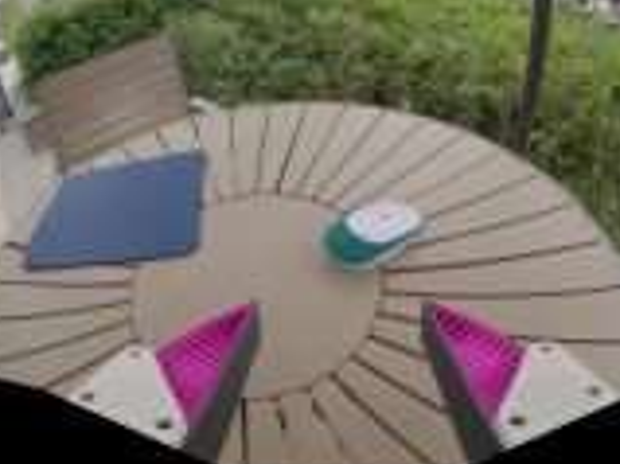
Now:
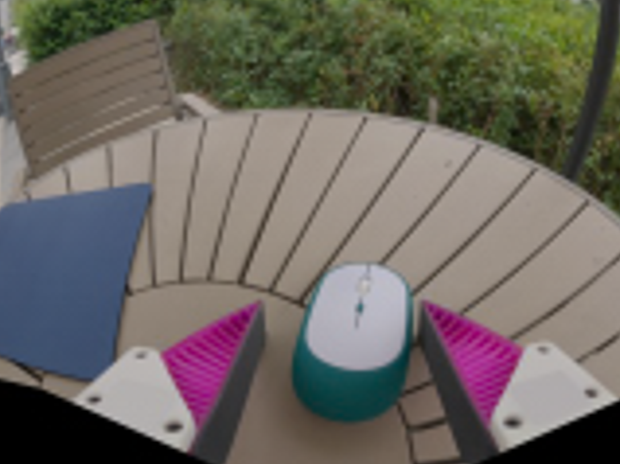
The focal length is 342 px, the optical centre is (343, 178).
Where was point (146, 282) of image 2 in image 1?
[212, 207]
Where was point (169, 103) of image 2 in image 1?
[181, 106]
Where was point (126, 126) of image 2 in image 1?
[144, 126]
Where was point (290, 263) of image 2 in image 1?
[304, 186]
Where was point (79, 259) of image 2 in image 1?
[157, 197]
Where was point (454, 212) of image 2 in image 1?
[402, 159]
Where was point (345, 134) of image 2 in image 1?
[331, 118]
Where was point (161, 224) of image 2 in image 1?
[216, 173]
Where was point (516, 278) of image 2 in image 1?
[440, 191]
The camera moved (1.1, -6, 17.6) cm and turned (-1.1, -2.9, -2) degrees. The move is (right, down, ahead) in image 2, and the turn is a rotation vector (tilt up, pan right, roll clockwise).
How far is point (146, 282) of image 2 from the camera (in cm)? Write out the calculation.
Same point in image 1: (212, 207)
Lens distortion: too large to triangulate
Depth by eye ≈ 21.4 cm
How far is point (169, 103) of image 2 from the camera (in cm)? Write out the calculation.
Same point in image 1: (181, 106)
Lens distortion: too large to triangulate
Depth by eye ≈ 81.5 cm
